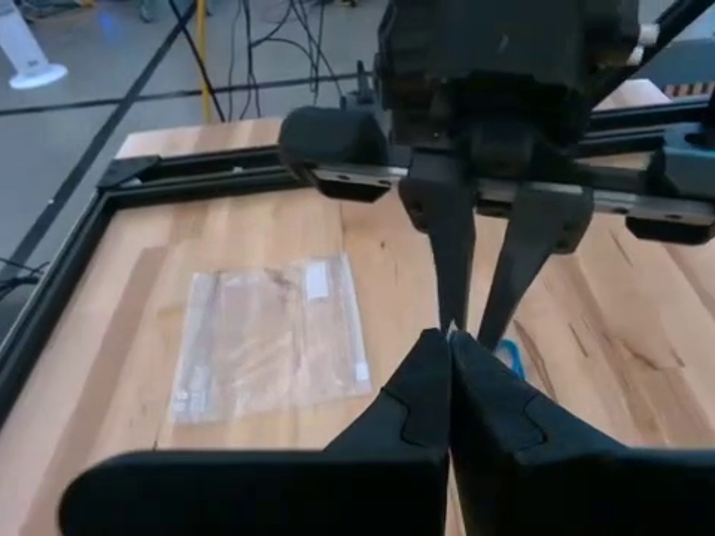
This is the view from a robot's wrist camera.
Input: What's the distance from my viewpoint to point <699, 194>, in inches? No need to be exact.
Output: ~6in.
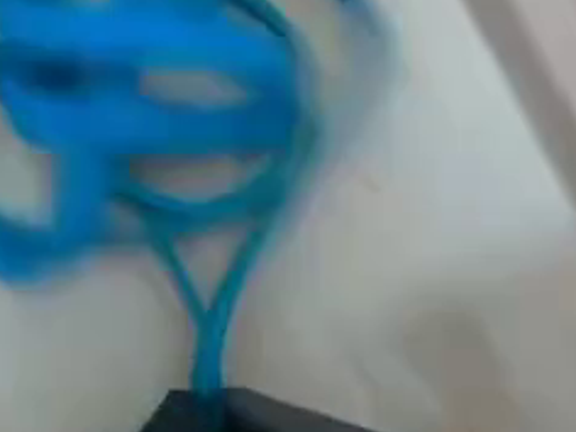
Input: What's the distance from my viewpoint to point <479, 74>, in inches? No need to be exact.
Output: ~5in.
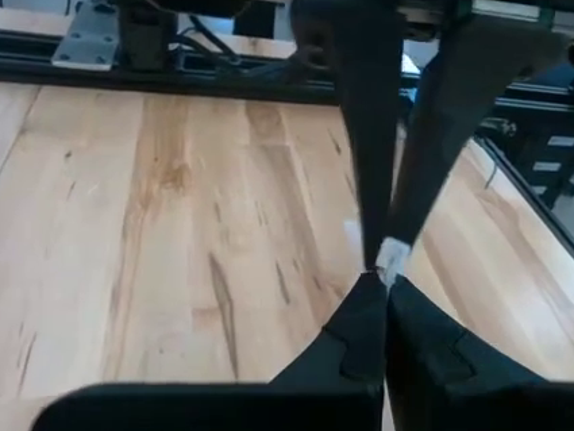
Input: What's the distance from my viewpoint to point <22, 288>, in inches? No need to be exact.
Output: ~11in.
